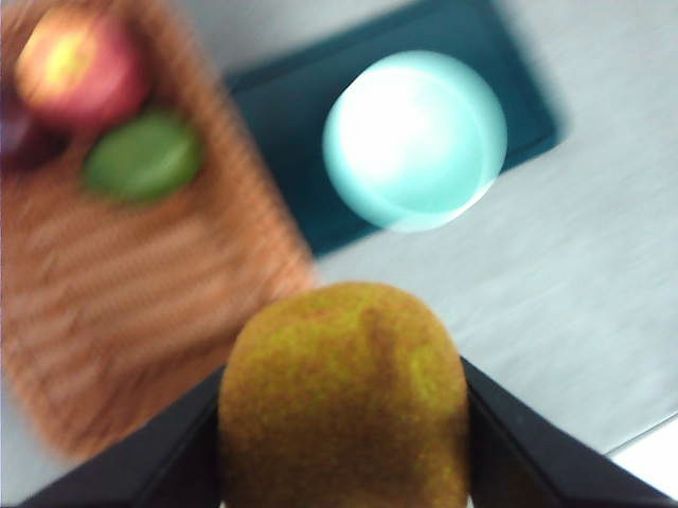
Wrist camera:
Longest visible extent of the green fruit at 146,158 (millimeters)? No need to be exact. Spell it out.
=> Seventy-nine millimetres.
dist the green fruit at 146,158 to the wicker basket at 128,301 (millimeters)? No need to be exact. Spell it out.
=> One hundred ten millimetres.
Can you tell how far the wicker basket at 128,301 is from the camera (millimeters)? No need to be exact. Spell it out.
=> Three hundred fifty-five millimetres.
